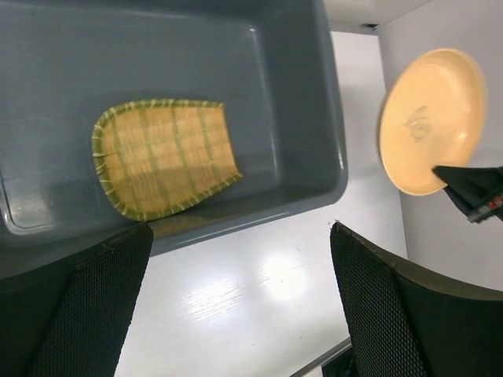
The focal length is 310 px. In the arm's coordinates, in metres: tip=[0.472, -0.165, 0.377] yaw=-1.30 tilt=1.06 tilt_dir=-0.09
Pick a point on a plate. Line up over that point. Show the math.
Plate: at (434, 113)
Where the gripper would land: (119, 217)
Error right in the picture: about 0.382 m
Error up in the picture: about 0.157 m
Picture right, in the arm's axes = (cos(yaw), sin(yaw)) = (cos(-1.30), sin(-1.30)) = (0.267, -0.964)
Picture up, in the arm's axes = (-sin(yaw), cos(yaw)) = (0.964, 0.267)
Move = error right * picture right + error up * picture up = 0.382 * (0.267, -0.964) + 0.157 * (0.964, 0.267) = (0.253, -0.326) m
Goal = tip + move = (0.472, -0.165) + (0.253, -0.326) = (0.725, -0.491) m
Distance to move = sqrt(0.253^2 + (-0.326)^2) = 0.413 m
Lined up before the move (within 0.02 m)? 0.413 >= 0.02, so no
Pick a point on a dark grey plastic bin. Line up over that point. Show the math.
Dark grey plastic bin: at (77, 58)
Where the gripper would land: (119, 217)
Error right in the picture: about -0.065 m
Error up in the picture: about 0.218 m
Picture right, in the arm's axes = (cos(yaw), sin(yaw)) = (cos(-1.30), sin(-1.30)) = (0.267, -0.964)
Picture up, in the arm's axes = (-sin(yaw), cos(yaw)) = (0.964, 0.267)
Move = error right * picture right + error up * picture up = -0.065 * (0.267, -0.964) + 0.218 * (0.964, 0.267) = (0.193, 0.121) m
Goal = tip + move = (0.472, -0.165) + (0.193, 0.121) = (0.665, -0.044) m
Distance to move = sqrt(0.193^2 + 0.121^2) = 0.228 m
Lined up before the move (within 0.02 m)? 0.228 >= 0.02, so no
